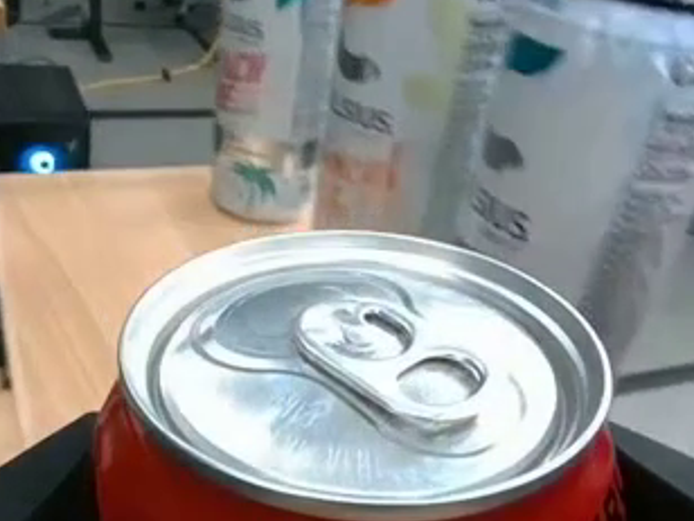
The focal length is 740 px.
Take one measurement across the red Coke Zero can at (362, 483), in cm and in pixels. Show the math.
Real size ≈ 5.8 cm
Edges: (98, 483), (618, 483)
Apparent size = 618 - 98 = 520 px
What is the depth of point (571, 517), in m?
0.07
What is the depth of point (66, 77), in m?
2.00
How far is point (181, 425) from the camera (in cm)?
7.3
